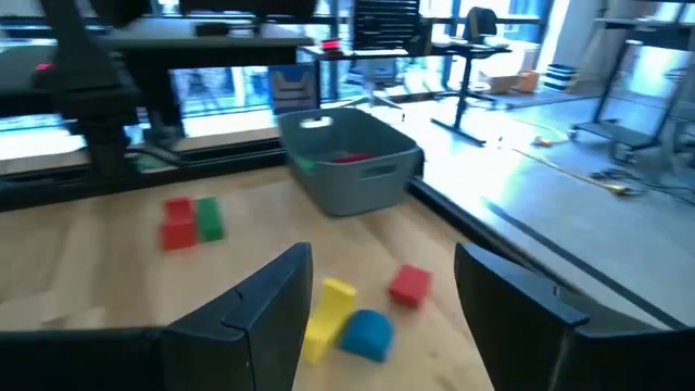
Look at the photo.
Sweeping across the picture rightward, which of the blue block near (367, 331) or the small green block near (211, 229) gets touched last?

the blue block

After a top-bottom mirror of this image, would the small green block near (211, 229) sit in the right or left half?

left

